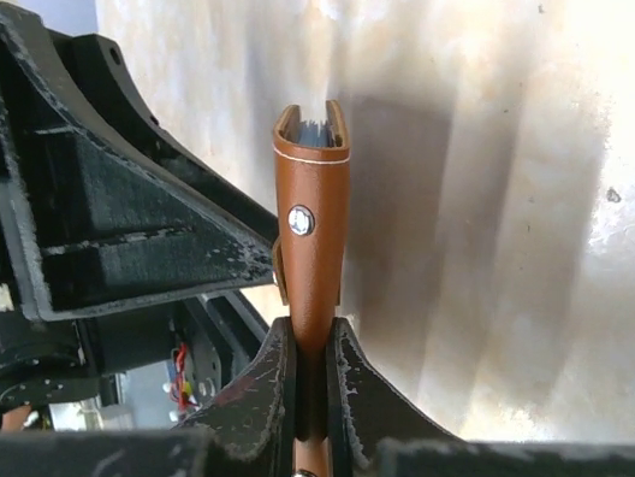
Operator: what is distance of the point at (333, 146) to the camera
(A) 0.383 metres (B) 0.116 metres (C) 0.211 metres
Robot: (B)
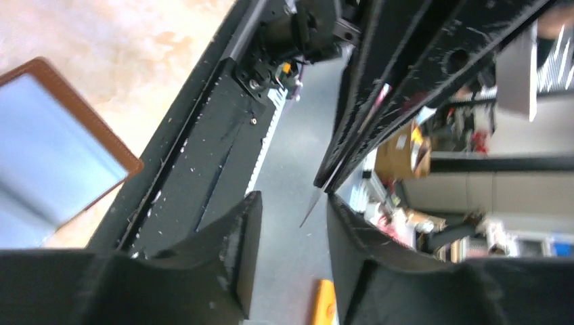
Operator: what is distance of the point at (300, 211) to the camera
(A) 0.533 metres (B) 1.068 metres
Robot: (A)
